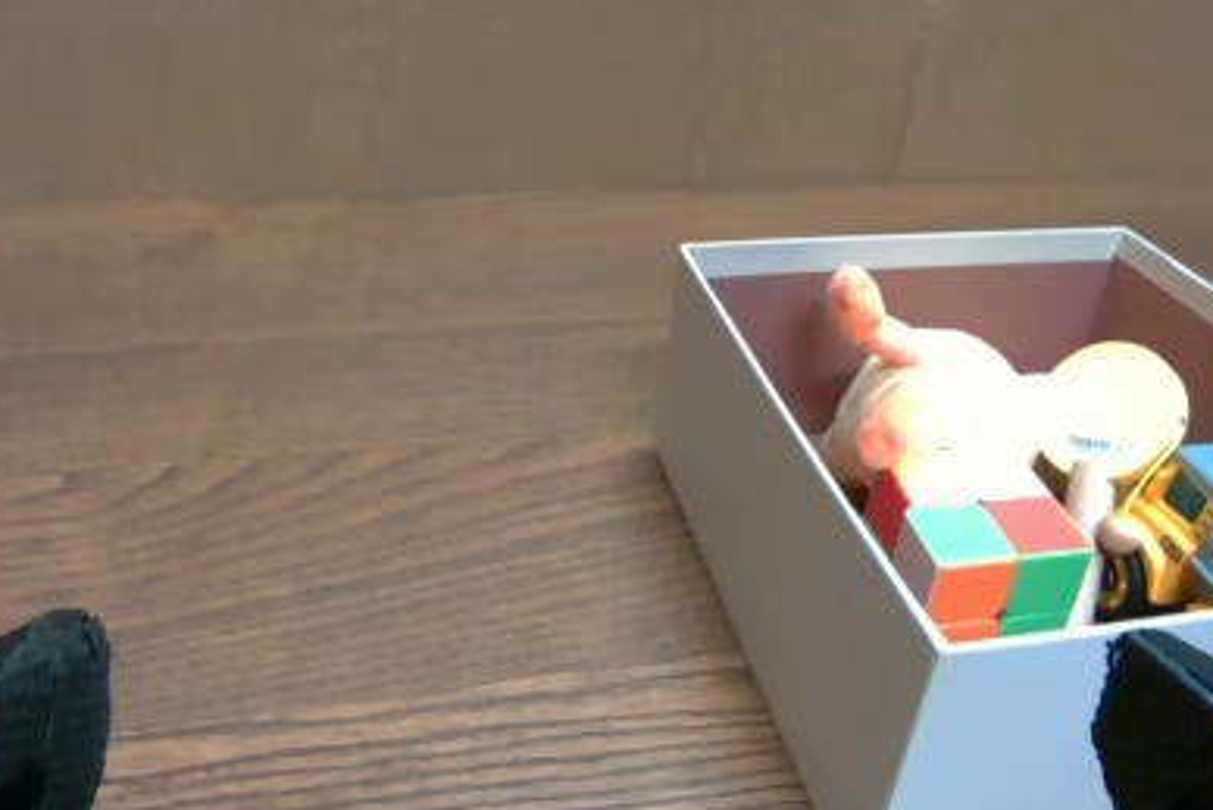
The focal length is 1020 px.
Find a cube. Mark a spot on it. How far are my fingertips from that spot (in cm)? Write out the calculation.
Where the fingertips would meet: at (599, 663), depth ≈ 9.5 cm
Cube: at (958, 561), depth ≈ 29.0 cm
Forward = object depth - fingertip depth = 29.0 - 9.5 = 19.5 cm
Right of the fingertips ≈ 10.1 cm
Down from the fingertips ≈ 4.0 cm
Distance = √(forward² + right² + down²) = √(19.5² + 10.1² + 4.0²) = 22.3 cm
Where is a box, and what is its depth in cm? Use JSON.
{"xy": [936, 733], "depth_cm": 22.0}
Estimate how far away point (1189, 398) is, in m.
0.378
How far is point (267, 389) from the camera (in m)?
0.425
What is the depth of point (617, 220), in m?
0.599
